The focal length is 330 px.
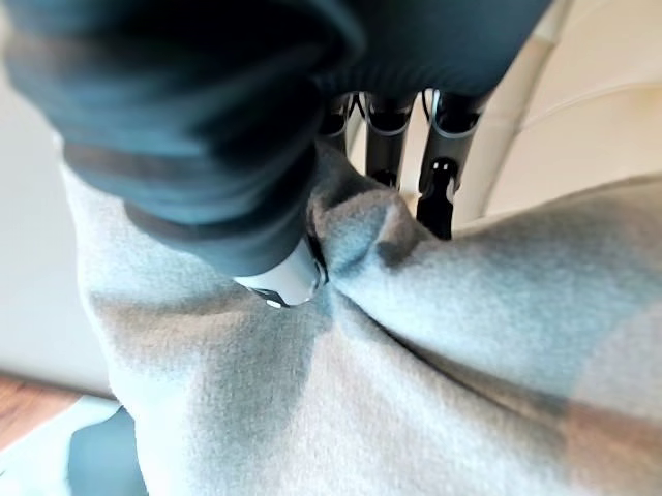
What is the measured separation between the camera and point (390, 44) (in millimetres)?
66

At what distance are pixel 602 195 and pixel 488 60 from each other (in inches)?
2.16

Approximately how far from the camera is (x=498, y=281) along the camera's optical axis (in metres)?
0.095

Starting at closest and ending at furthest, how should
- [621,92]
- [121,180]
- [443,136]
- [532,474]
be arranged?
[121,180], [532,474], [443,136], [621,92]

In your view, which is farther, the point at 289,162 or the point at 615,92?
the point at 615,92

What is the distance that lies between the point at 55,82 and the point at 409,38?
6.1 centimetres

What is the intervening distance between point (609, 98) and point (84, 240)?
25.84 inches

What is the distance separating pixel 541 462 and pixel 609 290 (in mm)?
51

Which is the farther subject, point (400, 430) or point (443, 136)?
point (443, 136)

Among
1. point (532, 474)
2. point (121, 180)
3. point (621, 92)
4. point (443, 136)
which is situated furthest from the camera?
point (621, 92)

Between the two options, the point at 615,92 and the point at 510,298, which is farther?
the point at 615,92

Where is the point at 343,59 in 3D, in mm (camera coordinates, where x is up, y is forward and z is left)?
(41, 66, -6)

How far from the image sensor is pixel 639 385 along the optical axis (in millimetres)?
89

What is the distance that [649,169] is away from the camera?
0.384 metres

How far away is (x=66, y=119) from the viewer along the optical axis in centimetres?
4.9

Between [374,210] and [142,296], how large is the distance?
8.5 cm

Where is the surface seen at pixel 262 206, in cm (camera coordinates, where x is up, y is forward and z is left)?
(1.1, 6.5, 1.1)

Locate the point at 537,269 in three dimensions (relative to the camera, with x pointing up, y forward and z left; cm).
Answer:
(-0.2, 9.4, -6.4)

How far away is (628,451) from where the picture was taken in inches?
3.38

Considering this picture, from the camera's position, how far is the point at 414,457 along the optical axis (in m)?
0.096

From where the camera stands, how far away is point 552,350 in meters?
0.095

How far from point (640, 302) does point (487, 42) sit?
8.0cm

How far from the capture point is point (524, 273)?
95 millimetres
